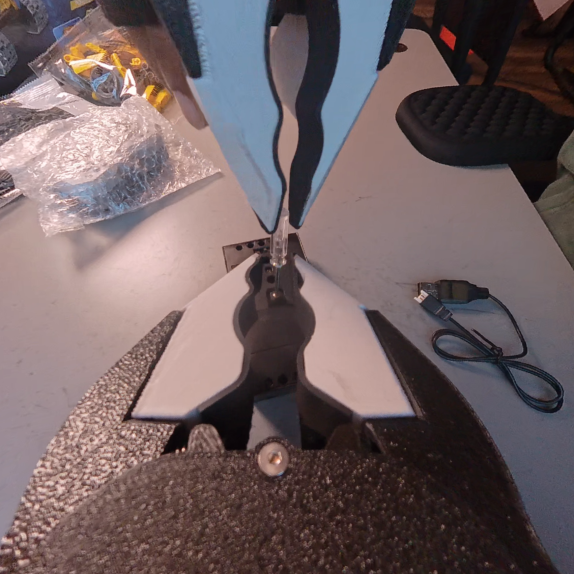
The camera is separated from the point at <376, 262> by 21.8 centimeters.
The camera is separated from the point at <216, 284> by 11.1 centimeters.
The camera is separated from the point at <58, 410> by 15.8 centimeters.
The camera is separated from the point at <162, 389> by 6.9 centimeters.
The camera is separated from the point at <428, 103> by 30.9 centimeters.
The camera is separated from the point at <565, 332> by 19.1 centimeters.
